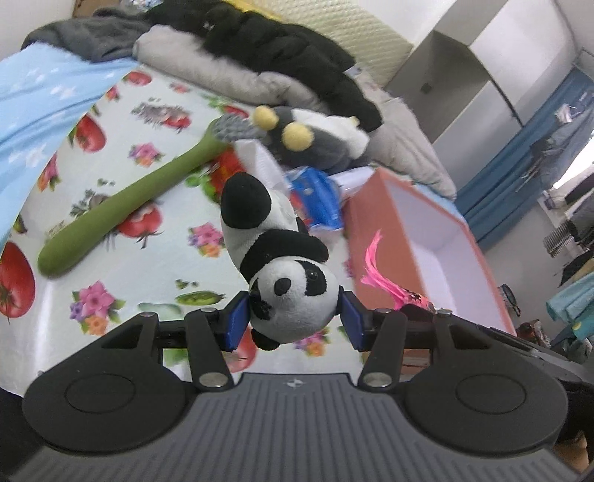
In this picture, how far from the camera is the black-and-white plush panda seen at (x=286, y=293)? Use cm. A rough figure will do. about 13 cm
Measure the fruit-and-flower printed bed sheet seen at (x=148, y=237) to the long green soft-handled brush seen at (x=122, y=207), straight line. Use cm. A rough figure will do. about 5 cm
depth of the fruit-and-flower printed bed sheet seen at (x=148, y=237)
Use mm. about 302 mm
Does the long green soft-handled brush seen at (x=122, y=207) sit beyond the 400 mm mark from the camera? no
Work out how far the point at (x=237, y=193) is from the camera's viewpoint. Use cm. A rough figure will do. about 14 cm
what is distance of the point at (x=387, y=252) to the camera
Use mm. about 399 mm
